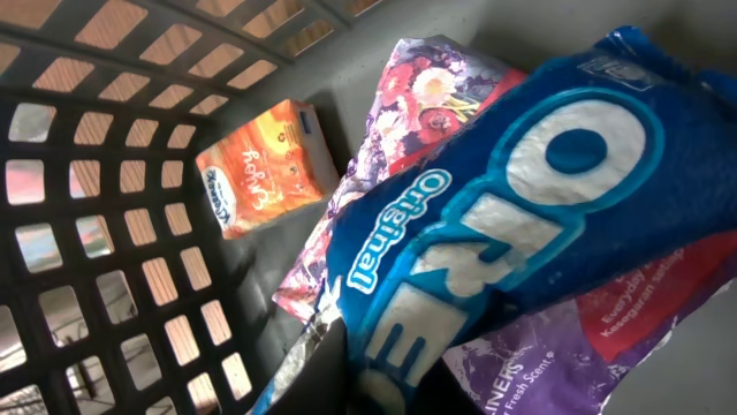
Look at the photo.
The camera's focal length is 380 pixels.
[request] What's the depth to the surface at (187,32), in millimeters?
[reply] 144
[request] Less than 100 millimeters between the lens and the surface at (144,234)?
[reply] nope
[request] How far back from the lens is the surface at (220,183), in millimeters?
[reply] 202
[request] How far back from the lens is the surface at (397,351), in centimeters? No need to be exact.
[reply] 6
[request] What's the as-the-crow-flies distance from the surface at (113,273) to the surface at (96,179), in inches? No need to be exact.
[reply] 2
